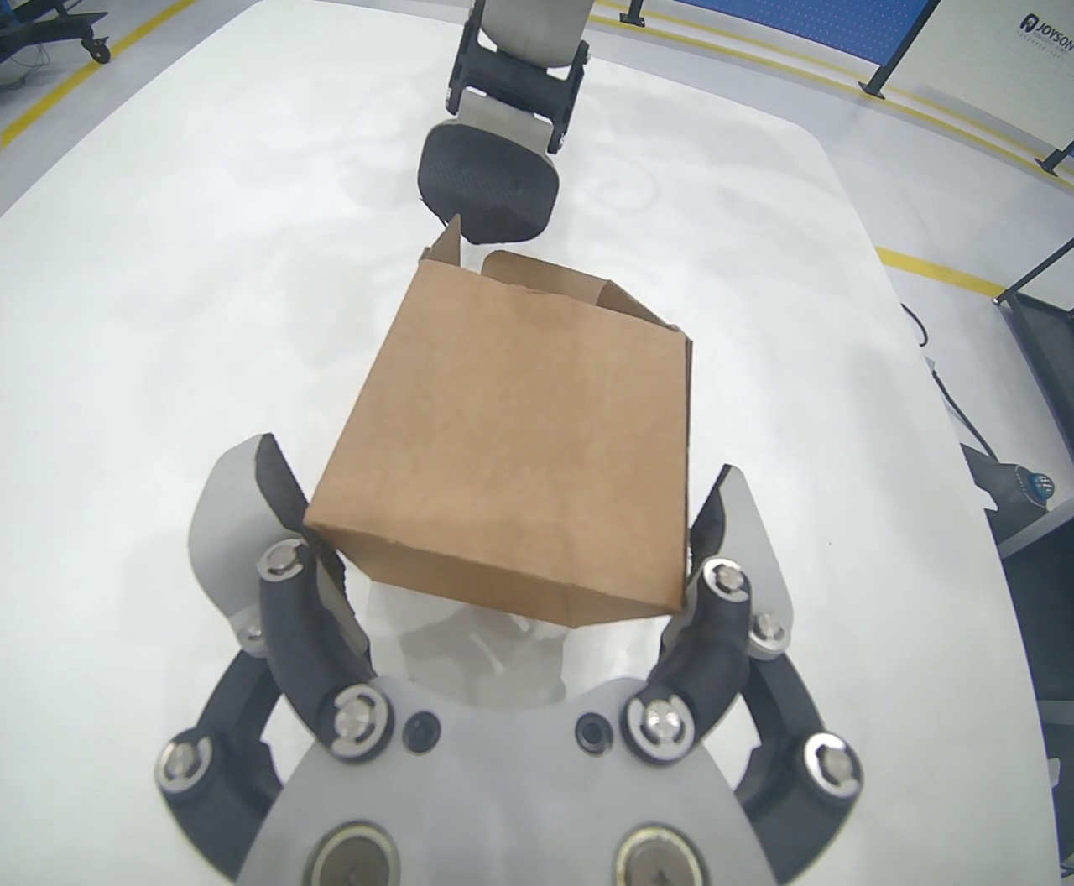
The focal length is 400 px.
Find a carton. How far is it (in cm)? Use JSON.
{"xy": [512, 455], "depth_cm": 9.2}
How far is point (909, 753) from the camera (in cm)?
14.9
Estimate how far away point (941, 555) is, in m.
0.20
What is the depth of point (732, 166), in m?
0.34
